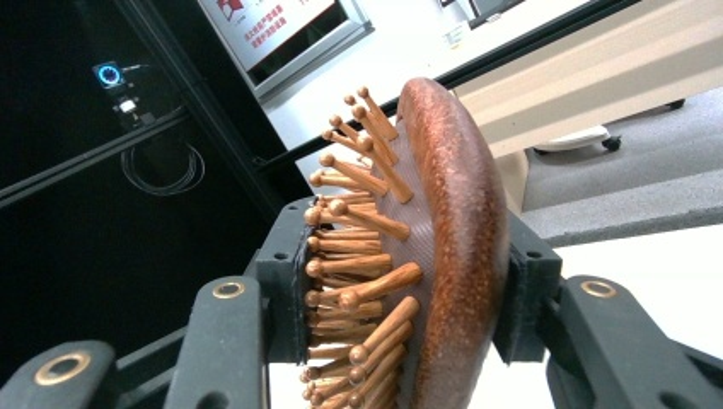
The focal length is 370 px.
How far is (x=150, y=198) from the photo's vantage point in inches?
50.44

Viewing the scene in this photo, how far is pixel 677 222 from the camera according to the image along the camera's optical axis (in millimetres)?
1090

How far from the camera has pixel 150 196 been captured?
1282mm

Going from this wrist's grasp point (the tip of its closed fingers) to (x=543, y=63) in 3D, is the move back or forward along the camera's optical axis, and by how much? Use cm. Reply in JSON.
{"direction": "forward", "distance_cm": 99.3}

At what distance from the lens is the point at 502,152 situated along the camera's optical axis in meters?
1.32

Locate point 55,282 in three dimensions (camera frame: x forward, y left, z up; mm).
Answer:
(1044, 866, -221)

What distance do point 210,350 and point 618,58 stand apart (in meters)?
1.30

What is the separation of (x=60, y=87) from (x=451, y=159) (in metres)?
1.44

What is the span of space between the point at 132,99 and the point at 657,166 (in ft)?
6.14

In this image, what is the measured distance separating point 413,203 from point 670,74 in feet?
4.25

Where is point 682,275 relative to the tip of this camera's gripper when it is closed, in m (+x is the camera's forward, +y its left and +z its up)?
(0.155, -0.226, -0.045)

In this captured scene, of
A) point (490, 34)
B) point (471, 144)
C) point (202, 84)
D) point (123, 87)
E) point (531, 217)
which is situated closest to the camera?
point (471, 144)

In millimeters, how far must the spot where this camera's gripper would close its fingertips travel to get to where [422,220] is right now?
26

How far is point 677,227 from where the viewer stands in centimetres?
107.8

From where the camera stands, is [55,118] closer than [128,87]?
Yes

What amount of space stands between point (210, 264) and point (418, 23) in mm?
1141

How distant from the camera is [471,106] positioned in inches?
49.70

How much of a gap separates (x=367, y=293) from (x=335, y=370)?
0.03 metres

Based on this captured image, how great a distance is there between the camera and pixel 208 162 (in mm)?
1416

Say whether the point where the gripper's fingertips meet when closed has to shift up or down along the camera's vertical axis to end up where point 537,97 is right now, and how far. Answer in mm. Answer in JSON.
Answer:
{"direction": "up", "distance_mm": 344}

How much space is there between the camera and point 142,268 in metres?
1.22

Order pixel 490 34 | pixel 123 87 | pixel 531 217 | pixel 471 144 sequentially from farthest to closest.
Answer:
pixel 531 217 → pixel 123 87 → pixel 490 34 → pixel 471 144

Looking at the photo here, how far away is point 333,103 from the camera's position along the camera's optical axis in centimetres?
142.4

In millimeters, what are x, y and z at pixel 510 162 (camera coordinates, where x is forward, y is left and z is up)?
(1612, -655, 181)

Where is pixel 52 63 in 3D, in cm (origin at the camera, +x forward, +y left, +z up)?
(111.2, 93.2, 42.5)

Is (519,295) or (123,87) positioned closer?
(519,295)

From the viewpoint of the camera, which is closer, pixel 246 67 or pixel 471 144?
pixel 471 144
